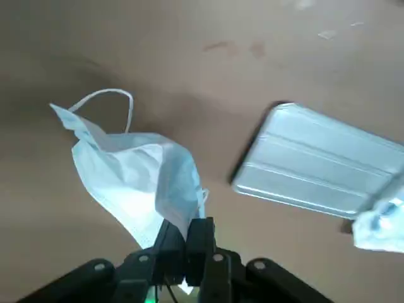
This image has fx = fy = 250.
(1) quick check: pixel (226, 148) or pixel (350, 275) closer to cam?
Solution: Pixel (226, 148) is closer.
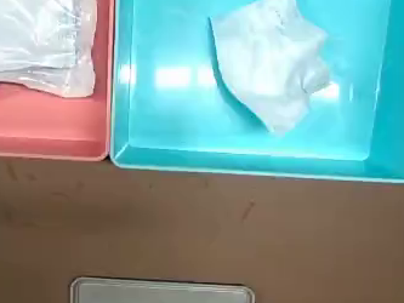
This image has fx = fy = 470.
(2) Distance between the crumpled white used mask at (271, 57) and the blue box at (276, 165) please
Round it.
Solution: Around 5 inches, point to point.
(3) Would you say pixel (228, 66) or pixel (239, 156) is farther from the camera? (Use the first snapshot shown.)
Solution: Probably pixel (239, 156).
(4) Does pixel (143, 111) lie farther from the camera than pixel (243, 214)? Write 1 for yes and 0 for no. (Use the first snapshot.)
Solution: 0
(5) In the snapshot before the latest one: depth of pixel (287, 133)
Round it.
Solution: Estimated at 12 inches.
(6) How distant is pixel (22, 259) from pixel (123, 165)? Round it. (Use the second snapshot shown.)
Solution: Straight line: 8 inches.
